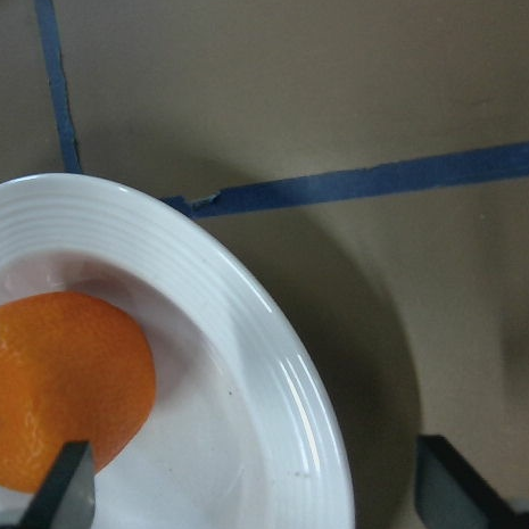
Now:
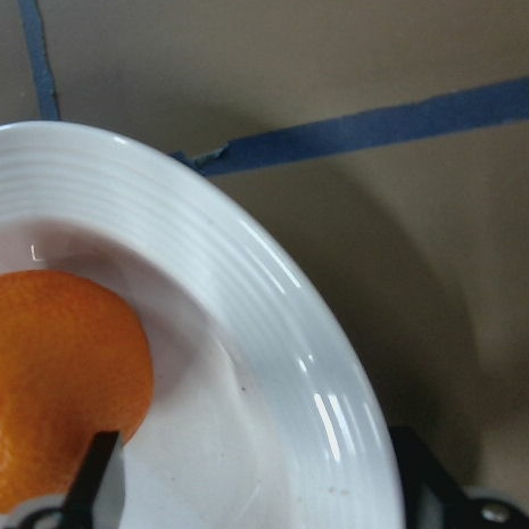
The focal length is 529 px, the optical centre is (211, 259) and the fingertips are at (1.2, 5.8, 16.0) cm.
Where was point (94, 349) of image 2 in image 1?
[110, 359]
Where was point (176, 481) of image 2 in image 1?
[173, 472]
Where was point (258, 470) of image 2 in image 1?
[241, 460]
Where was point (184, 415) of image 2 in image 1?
[181, 415]
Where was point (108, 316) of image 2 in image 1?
[120, 332]
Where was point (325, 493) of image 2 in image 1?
[292, 476]
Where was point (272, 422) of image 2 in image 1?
[252, 421]
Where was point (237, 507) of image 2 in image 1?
[223, 492]
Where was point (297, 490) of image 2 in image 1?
[271, 475]
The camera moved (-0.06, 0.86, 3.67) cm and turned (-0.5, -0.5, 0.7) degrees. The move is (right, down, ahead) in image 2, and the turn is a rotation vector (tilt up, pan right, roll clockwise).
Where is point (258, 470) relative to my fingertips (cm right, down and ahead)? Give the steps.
In image 1: (241, 460)
Lens distortion: small
Without the rotation = (241, 460) rotated by (0.5, 0.5, -0.7) degrees = (248, 454)
Disparity in y = 454 - 470 = -16 px
Pixels from centre = 454 - 259 = 195 px
Depth = (focal length * move down - pixels from centre * move ahead) / disparity = (529 * 0.86 - 195 * 3.67) / (-16) = (454.94 - 715.65) / (-16) = -260.71 / (-16) = 16.3 cm
Right of the camera = (x - centre x) * depth / focal length = (258 - 211) * 16.3 / 529 = 1.4 cm
Down from the camera = (y - centre y) * depth / focal length = (470 - 259) * 16.3 / 529 = 6.5 cm
From the fingertips = (right, down, depth) - fingertips = (1.4, 6.5, 16.3) - (1.2, 5.8, 16.0) = (0.2, 0.7, 0.3) cm
Would closing now pinch that exact spot? yes
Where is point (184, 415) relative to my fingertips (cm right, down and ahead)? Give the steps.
In image 1: (181, 415)
Lens distortion: small
Without the rotation = (181, 415) rotated by (0.5, 0.5, -0.7) degrees = (188, 410)
Disparity in y = 410 - 415 = -5 px, too small to triangulate
Depth by eye ~ 18.7 cm
Right of the camera = (x - centre x) * depth / focal length = (184 - 211) * 18.7 / 529 = -1.0 cm
Down from the camera = (y - centre y) * depth / focal length = (415 - 259) * 18.7 / 529 = 5.5 cm
From the fingertips = (right, down, depth) - fingertips = (-1.0, 5.5, 18.7) - (1.2, 5.8, 16.0) = (-2.2, -0.3, 2.7) cm
Would closing now pinch that exact spot? no
